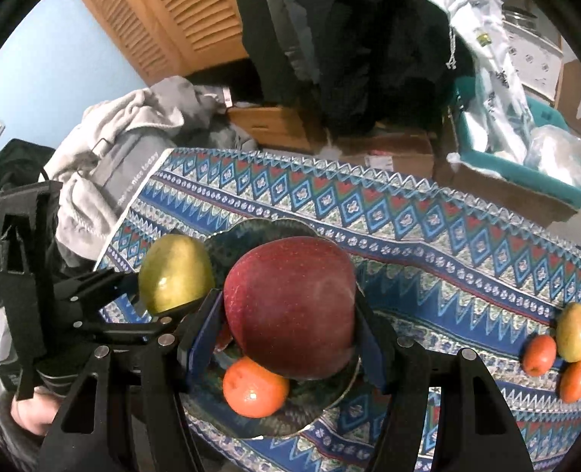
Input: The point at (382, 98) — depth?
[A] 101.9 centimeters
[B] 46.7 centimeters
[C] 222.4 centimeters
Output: B
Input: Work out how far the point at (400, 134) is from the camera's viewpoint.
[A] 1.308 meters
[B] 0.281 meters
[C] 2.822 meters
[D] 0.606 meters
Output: D
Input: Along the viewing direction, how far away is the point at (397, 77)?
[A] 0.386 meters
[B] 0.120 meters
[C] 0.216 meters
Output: A
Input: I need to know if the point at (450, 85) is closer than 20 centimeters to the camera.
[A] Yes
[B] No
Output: B
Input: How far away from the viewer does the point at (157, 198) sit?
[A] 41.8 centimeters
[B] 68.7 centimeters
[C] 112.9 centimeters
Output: A
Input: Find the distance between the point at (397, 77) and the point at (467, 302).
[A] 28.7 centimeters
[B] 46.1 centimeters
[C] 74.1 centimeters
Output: B
